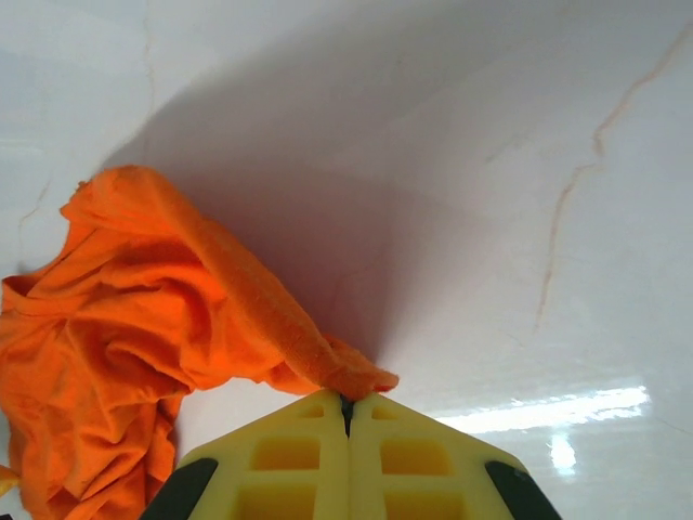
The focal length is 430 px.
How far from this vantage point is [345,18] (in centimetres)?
20.5

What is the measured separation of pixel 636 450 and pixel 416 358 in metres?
0.103

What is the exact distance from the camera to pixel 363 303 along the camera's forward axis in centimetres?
23.2

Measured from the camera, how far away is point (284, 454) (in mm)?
72

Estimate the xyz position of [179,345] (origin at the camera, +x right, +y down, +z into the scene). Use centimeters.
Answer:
(-11.1, 5.7, 28.4)

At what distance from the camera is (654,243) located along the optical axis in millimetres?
166

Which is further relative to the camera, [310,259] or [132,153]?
[132,153]

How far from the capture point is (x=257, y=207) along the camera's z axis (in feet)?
0.827

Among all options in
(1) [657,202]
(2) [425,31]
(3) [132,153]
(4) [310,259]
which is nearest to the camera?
(1) [657,202]

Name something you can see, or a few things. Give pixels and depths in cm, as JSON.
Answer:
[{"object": "orange t-shirt", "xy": [119, 325], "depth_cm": 29.9}]

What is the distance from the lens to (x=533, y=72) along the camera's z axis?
0.571 feet

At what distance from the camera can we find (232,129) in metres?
0.249

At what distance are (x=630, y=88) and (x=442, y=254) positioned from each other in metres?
0.099

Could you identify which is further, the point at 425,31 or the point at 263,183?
the point at 263,183

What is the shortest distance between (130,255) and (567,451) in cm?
28.6

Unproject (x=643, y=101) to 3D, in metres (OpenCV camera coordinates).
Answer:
(0.113, -0.060, 0.159)

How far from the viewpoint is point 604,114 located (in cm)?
16.6

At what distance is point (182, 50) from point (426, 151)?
16.5cm
